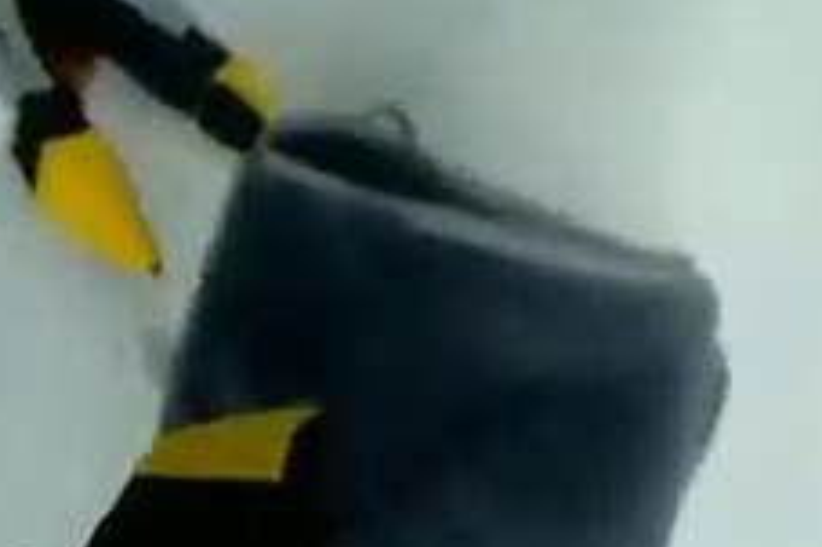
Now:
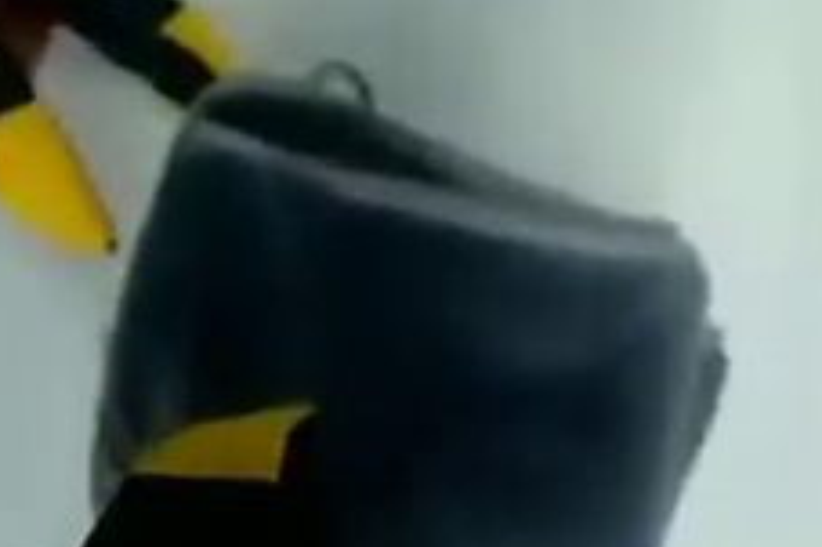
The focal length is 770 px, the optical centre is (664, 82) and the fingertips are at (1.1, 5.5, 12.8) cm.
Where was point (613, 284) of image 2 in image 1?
[630, 306]
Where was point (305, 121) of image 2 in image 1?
[365, 157]
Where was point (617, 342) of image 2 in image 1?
[632, 359]
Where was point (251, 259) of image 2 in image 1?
[312, 281]
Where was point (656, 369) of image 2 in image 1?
[668, 384]
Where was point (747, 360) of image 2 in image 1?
[746, 376]
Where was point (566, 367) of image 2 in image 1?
[583, 381]
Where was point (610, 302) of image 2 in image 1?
[627, 323]
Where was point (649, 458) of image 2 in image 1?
[660, 465]
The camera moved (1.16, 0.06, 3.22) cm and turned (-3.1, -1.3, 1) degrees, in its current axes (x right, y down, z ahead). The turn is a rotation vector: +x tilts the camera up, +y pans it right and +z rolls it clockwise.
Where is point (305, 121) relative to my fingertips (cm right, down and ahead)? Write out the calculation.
Match in image 1: (365, 157)
Lens distortion: too large to triangulate
Depth by eye ≈ 21.8 cm
Right of the camera ≈ -11.0 cm
Down from the camera ≈ 1.2 cm
From the fingertips = (right, down, depth) − fingertips = (-11.0, 1.2, 21.8) − (1.1, 5.5, 12.8) = (-12.1, -4.3, 9.0) cm
Would closing now pinch that exact spot? no
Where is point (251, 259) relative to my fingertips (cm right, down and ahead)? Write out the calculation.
Match in image 1: (312, 281)
Lens distortion: too large to triangulate
Depth by eye ≈ 19.2 cm
Right of the camera ≈ -11.7 cm
Down from the camera ≈ 5.0 cm
From the fingertips = (right, down, depth) − fingertips = (-11.7, 5.0, 19.2) − (1.1, 5.5, 12.8) = (-12.8, -0.5, 6.4) cm
Would closing now pinch that exact spot? no
